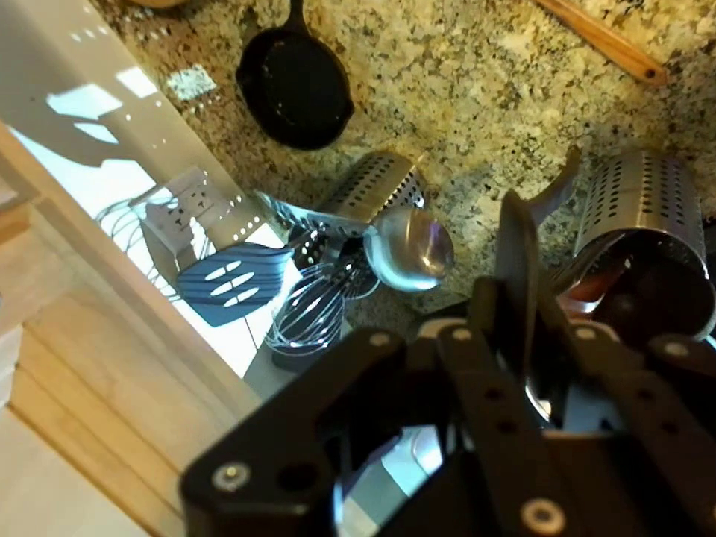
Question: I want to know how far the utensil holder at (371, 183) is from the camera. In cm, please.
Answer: 66.6cm

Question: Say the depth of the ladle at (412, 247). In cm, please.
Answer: 51.9cm

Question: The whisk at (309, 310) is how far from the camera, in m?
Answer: 0.642m

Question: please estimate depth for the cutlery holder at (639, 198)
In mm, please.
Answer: 500mm

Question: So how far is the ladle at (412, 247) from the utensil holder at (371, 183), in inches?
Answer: 6.8in

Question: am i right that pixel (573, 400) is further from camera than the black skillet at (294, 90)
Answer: No

